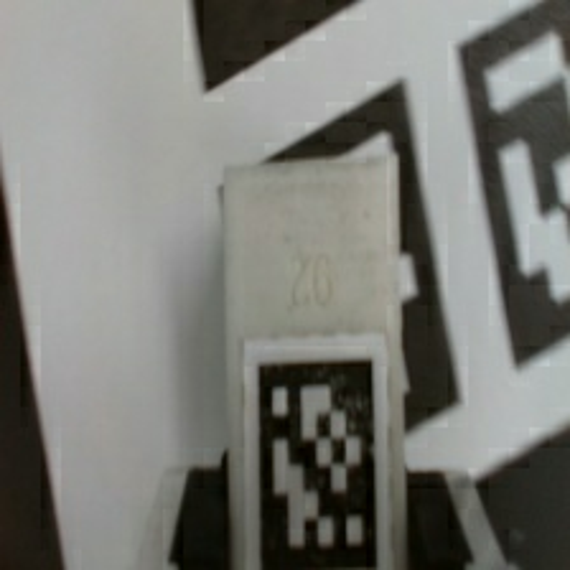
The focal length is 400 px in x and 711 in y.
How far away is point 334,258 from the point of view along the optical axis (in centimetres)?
6.5

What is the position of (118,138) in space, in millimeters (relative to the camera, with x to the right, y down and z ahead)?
(-43, -20, 102)

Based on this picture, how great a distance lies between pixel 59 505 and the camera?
0.101 metres

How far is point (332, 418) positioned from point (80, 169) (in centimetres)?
7.6

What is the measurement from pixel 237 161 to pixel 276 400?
4.7cm

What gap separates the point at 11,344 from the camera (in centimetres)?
10.2

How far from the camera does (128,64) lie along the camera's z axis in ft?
0.337

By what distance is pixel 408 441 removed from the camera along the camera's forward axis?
3.90 inches

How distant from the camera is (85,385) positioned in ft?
0.332

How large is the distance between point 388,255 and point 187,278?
5.5 centimetres

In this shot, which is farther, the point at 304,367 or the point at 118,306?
the point at 118,306

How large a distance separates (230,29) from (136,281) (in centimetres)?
4.3

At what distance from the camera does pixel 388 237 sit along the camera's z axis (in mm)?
65

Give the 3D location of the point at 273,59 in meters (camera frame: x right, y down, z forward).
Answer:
(-0.004, -0.031, 0.102)

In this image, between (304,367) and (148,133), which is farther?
(148,133)

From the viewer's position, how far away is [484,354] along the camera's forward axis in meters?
0.099

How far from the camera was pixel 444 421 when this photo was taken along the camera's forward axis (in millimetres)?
99

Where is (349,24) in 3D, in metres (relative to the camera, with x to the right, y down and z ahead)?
(0.015, -0.036, 0.101)

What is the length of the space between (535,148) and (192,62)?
8.6 centimetres

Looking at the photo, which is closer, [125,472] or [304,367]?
[304,367]
